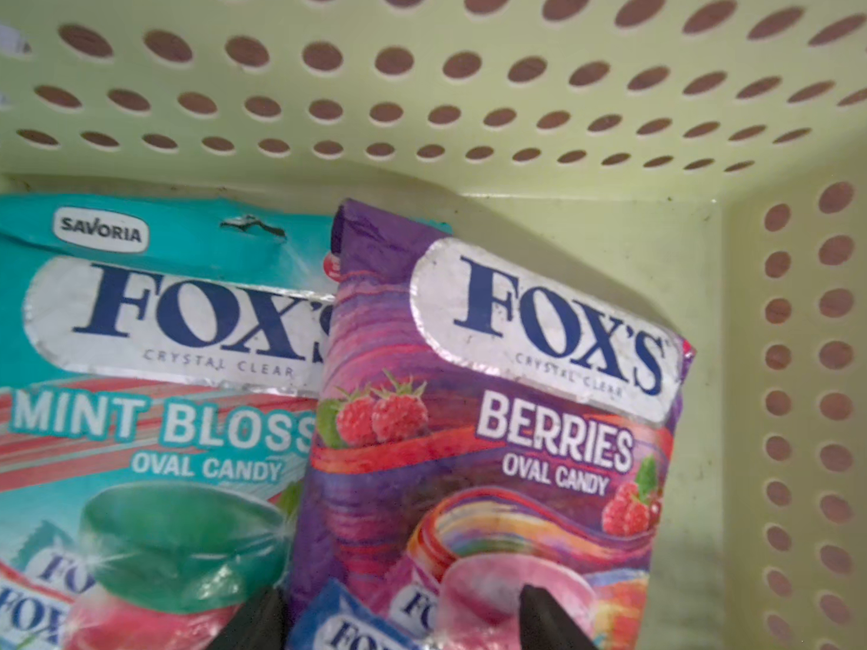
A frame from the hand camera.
Is my end effector aligned on the teal bag at pixel (138, 415) inside 1.3 in? -> No
Advance the TCP 1.5 in along its approach direction: would it remain short of the teal bag at pixel (138, 415)? -> No
Determine how far the end effector tips are from the basket at pixel (442, 79). I need it in inches. -> About 4.3 in
